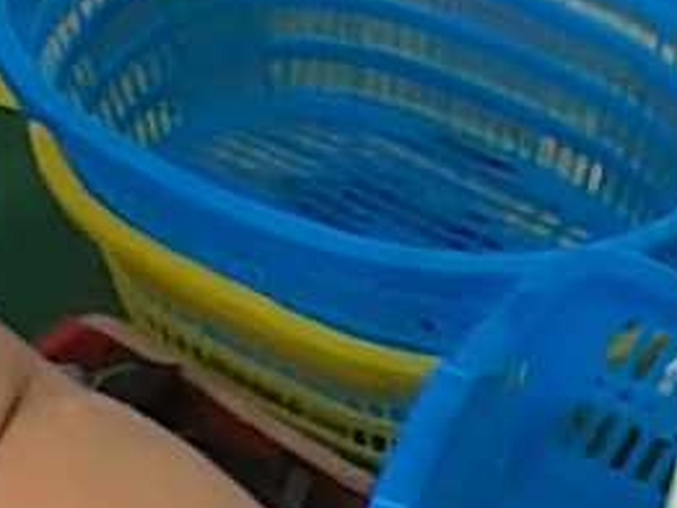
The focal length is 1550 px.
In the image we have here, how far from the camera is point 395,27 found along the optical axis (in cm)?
150.6

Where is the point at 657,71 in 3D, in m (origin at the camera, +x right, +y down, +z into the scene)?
(0.287, -0.165, 1.377)

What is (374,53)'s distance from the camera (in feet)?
5.031

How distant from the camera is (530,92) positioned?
1.466 m

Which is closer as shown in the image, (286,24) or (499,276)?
(499,276)

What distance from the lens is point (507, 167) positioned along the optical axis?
1.518m

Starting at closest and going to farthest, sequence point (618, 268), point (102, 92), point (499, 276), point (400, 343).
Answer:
point (618, 268), point (499, 276), point (400, 343), point (102, 92)

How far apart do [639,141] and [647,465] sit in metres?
0.492

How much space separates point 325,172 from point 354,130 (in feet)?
0.184

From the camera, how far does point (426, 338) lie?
108.7 centimetres

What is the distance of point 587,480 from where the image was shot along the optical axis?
1.013 metres

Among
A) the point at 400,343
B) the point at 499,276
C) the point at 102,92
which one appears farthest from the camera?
the point at 102,92

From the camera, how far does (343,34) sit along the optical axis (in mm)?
1531

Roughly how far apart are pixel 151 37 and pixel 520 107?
354 mm

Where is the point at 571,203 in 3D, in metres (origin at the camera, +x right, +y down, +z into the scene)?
(0.225, -0.049, 1.482)

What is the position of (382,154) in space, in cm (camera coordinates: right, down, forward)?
(4.4, -9.9, 153.9)

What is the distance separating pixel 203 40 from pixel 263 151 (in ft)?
0.410

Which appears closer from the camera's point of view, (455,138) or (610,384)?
(610,384)

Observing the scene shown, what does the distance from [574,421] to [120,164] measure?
1.229 ft

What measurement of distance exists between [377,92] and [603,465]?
644 millimetres

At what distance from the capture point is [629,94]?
140.5cm

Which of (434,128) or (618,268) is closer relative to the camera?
(618,268)

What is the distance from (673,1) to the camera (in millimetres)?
1336
